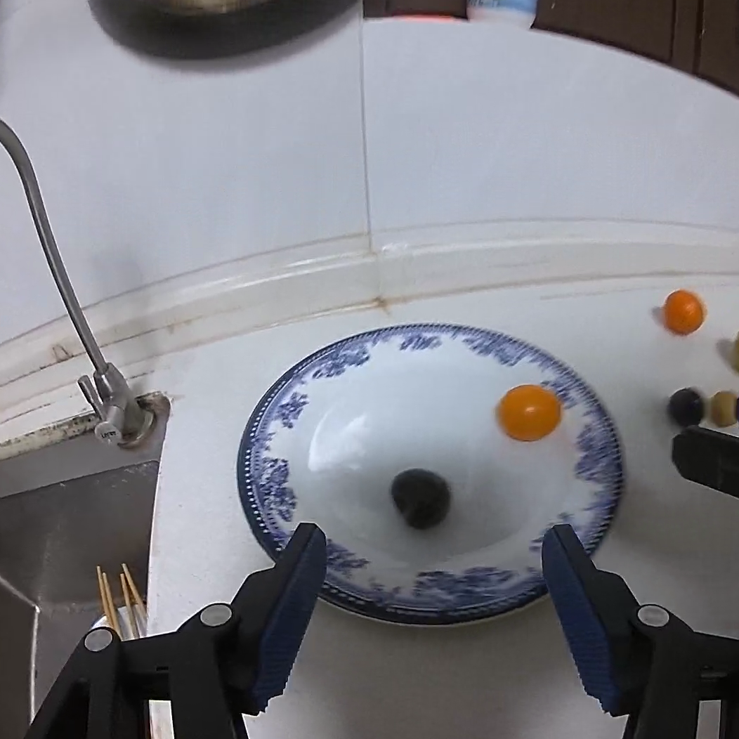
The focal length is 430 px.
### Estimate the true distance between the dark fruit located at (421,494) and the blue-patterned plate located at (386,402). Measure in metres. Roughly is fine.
0.09

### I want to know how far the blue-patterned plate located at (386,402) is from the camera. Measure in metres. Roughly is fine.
0.27

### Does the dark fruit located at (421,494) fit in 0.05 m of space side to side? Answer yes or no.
Yes.

